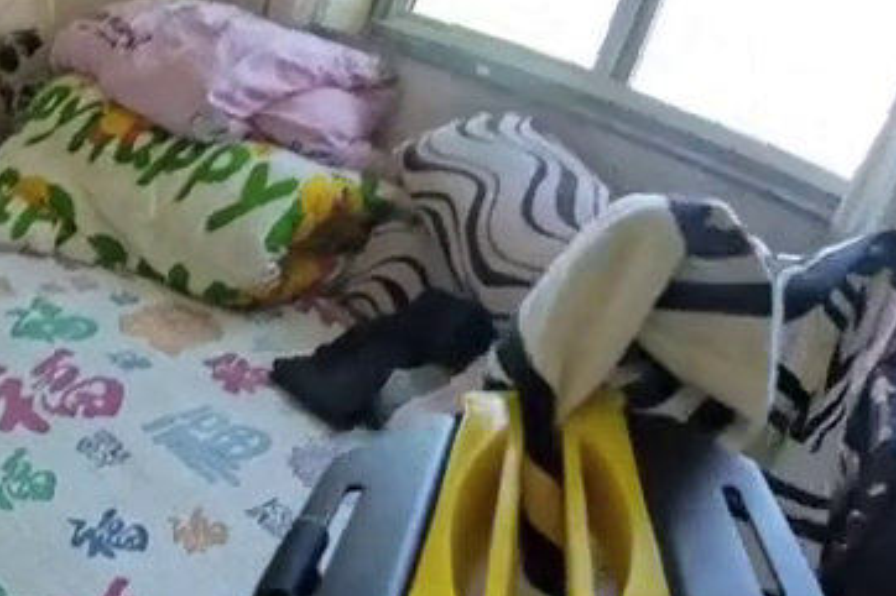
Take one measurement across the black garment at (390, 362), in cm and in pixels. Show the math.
Real size ≈ 32.2 cm
Opposite edges: (300, 405), (488, 317)
Apparent size = √((488 − 300)² + (405 − 317)²) = 208 px
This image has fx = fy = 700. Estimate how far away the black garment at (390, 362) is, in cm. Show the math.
Depth = focal length × real size / apparent size = 700 × 32.2 / 208 = 108.4 cm
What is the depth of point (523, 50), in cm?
161.0
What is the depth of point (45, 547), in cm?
60.2
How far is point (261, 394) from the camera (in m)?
1.01
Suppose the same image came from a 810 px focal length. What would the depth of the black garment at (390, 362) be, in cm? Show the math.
Depth = focal length × real size / apparent size = 810 × 32.2 / 208 = 125.4 cm
